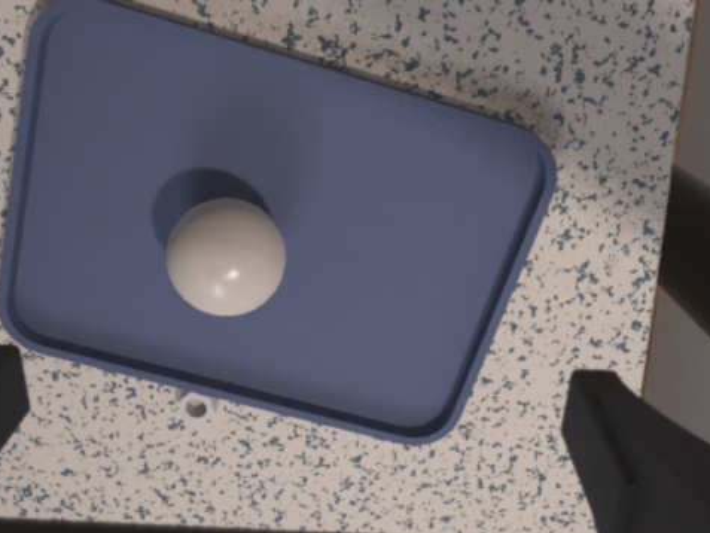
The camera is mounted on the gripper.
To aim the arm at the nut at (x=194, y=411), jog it 8 cm to the left and 17 cm down.
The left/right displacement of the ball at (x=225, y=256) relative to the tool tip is 5 cm to the left.
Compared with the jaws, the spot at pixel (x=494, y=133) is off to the right.
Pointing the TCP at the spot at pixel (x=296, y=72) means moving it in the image up.
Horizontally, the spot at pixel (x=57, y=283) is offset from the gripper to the left.
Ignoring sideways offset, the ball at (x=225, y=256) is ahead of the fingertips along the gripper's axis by 18 cm.
